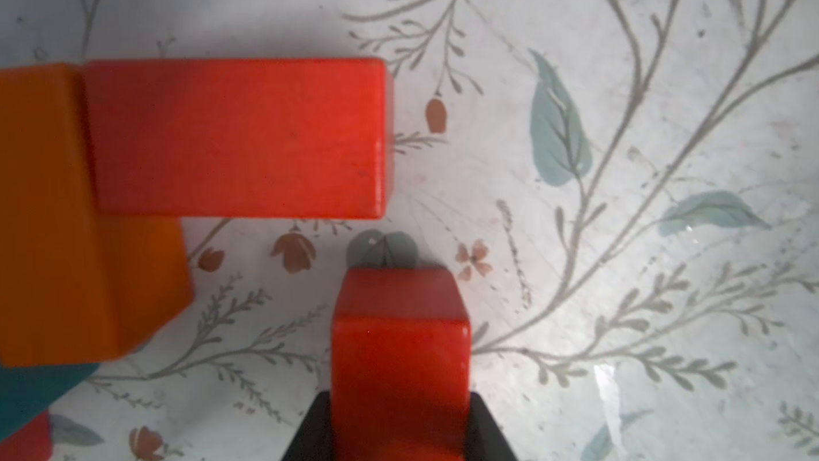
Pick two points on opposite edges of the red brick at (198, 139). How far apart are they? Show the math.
Actual size ≈ 6.0 cm
Edge pixels: (89, 139), (389, 139)
Apparent size = 389 - 89 = 300 px
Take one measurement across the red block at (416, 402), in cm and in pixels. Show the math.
Actual size ≈ 2.9 cm
Edge pixels: (330, 401), (469, 403)
Apparent size = sqrt((469 - 330)^2 + (403 - 401)^2) = 139 px
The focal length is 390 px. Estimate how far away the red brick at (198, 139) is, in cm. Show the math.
Depth = focal length * actual size / apparent size = 390 * 6.0 / 300 = 7.8 cm
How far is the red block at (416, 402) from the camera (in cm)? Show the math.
Depth = focal length * actual size / apparent size = 390 * 2.9 / 139 = 8.1 cm
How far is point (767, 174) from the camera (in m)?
0.10
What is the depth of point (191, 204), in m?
0.08
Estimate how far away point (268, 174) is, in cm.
7.6
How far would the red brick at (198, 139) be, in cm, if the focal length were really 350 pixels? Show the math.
Depth = focal length * actual size / apparent size = 350 * 6.0 / 300 = 7.0 cm
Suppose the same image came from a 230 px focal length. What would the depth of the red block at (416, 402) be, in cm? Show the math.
Depth = focal length * actual size / apparent size = 230 * 2.9 / 139 = 4.8 cm
